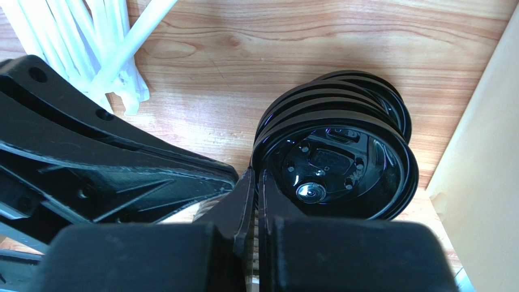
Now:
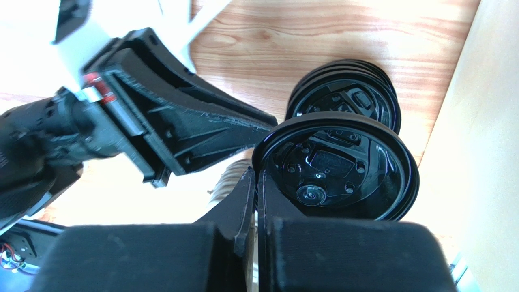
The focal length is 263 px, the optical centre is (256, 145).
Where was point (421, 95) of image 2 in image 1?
[434, 110]
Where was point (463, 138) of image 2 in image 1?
[494, 176]
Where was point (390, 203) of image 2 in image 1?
moved
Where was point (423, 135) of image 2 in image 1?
[434, 154]
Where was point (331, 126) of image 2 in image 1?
moved
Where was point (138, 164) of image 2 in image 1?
hidden
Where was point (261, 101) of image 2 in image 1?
[236, 122]
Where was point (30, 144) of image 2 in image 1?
moved
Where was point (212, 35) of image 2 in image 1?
[163, 42]
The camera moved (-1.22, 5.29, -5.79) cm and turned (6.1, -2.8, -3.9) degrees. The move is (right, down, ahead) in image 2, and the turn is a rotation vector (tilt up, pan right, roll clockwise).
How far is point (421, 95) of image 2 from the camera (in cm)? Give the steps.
In image 1: (434, 110)
Lens distortion: small
Without the rotation = (434, 110) rotated by (-6.1, 2.8, 3.9) degrees = (453, 150)
Disparity in y = 150 - 95 = 55 px
Pixels from centre = 150 - 145 = 5 px
Depth = (focal length * move down - pixels from centre * move ahead) / disparity = (263 * 5.29 - 5 * (-5.79)) / 55 = (1391.27 - (-28.95)) / 55 = 1420.22 / 55 = 25.8 cm
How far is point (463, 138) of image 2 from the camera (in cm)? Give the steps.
In image 1: (494, 176)
Lens distortion: small
Without the rotation = (494, 176) rotated by (-6.1, 2.8, 3.9) degrees = (520, 225)
Disparity in y = 225 - 138 = 87 px
Pixels from centre = 225 - 145 = 80 px
Depth = (focal length * move down - pixels from centre * move ahead) / disparity = (263 * 5.29 - 80 * (-5.79)) / 87 = (1391.27 - (-463.2)) / 87 = 1854.47 / 87 = 21.3 cm
